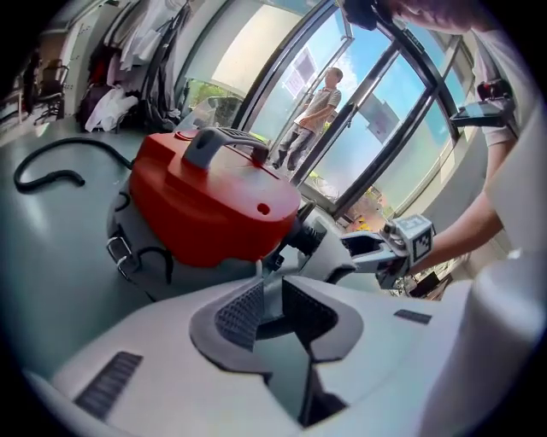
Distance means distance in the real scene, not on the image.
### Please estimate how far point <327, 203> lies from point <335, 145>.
About 0.72 metres.

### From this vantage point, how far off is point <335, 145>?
Roughly 1.23 metres from the viewpoint.

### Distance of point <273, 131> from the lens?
1.22 metres, roughly.

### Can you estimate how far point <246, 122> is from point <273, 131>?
Best guess: 0.29 metres.

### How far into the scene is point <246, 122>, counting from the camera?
It's roughly 1.14 metres from the lens.

